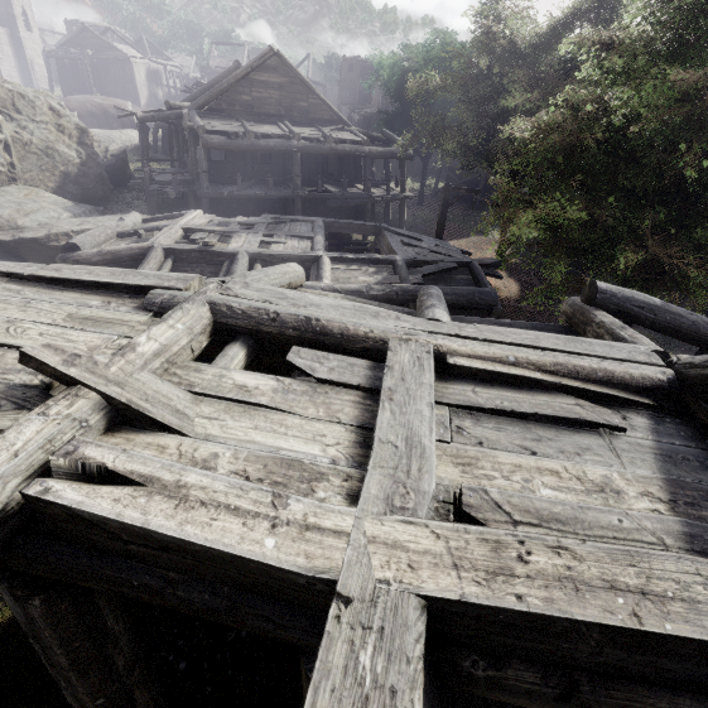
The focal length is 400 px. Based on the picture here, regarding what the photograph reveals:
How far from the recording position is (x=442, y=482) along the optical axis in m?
2.40

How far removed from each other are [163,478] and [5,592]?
1391mm

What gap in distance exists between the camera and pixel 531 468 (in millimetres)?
2528

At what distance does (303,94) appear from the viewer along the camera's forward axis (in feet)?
71.9

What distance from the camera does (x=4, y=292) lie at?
4.10 m

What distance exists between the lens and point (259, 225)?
14026 mm

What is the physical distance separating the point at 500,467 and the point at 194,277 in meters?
3.58

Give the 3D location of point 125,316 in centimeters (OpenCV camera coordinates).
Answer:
(-209, -34, 380)

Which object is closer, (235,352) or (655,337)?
(235,352)

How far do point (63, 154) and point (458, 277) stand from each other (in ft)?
74.0

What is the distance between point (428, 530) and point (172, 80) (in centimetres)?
8097

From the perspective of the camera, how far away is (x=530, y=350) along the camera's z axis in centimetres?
352

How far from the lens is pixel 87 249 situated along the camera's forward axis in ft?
37.8

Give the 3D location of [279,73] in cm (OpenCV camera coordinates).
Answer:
(-377, -1435, 2105)

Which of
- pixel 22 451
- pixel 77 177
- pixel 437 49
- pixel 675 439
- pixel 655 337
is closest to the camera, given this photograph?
pixel 22 451

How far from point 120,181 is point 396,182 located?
1917 cm

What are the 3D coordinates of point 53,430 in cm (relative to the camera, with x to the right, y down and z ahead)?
(-166, 43, 231)

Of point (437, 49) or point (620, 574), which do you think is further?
point (437, 49)

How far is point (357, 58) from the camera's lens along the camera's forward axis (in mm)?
57191

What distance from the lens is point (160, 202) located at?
88.2ft

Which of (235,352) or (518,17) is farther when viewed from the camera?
(518,17)

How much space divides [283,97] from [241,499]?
24427 mm

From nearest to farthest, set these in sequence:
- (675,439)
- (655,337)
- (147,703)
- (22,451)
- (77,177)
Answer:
(22,451) → (675,439) → (147,703) → (655,337) → (77,177)
